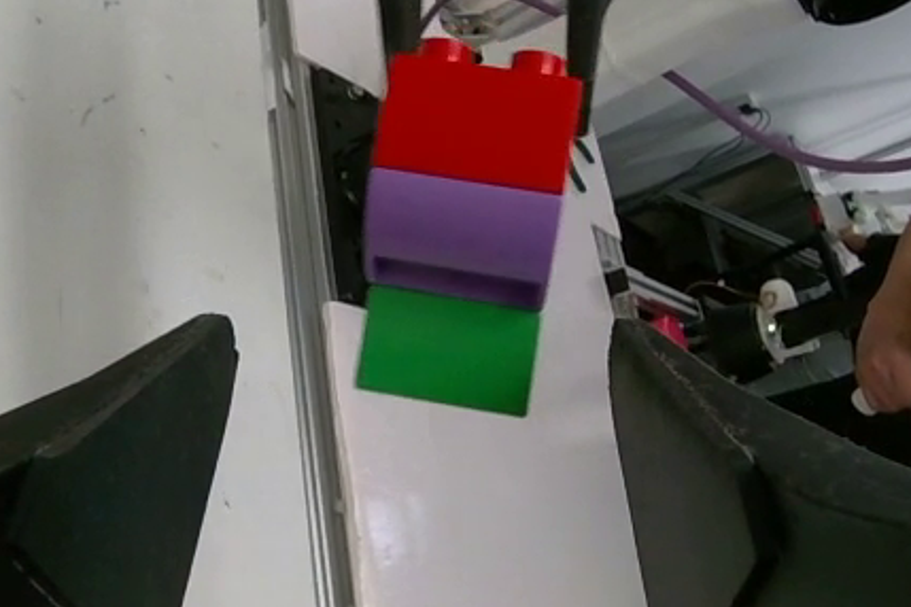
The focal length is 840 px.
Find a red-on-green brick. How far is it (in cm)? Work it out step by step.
Location: (455, 351)
Endpoints: (363, 336), (533, 365)
Apparent span = sqrt((533 - 363)^2 + (365 - 336)^2) = 172 px
Physical span: about 3.0 cm
Depth = focal length * physical span / apparent span = 840 * 3.0 / 172 = 14.7 cm
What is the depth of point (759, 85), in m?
2.646
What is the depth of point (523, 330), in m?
0.146
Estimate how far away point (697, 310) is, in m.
1.210
